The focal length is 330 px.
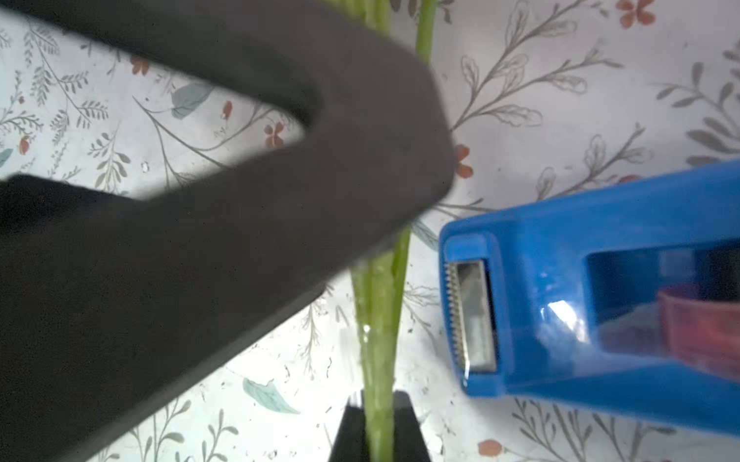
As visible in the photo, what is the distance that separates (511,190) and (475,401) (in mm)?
73

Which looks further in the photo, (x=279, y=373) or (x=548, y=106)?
(x=279, y=373)

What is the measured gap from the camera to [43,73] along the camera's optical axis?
0.232m

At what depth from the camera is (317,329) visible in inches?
5.69

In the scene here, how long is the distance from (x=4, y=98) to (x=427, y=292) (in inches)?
13.19

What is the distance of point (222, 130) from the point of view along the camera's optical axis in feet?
0.560

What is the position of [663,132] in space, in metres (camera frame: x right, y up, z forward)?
(0.096, 0.030, 0.104)

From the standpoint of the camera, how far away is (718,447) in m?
0.095

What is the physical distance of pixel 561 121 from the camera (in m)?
0.114

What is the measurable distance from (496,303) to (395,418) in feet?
0.123

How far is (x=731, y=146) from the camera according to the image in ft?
0.319

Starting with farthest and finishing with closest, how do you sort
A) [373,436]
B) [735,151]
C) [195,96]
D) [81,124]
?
[81,124] > [195,96] > [735,151] > [373,436]

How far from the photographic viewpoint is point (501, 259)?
89 millimetres

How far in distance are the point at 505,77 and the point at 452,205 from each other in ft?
0.161

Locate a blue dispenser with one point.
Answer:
(626, 263)

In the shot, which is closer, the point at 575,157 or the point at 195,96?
the point at 575,157

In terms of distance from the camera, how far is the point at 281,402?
0.149 m

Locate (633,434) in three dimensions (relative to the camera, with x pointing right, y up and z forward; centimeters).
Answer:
(8.4, -6.0, 10.3)
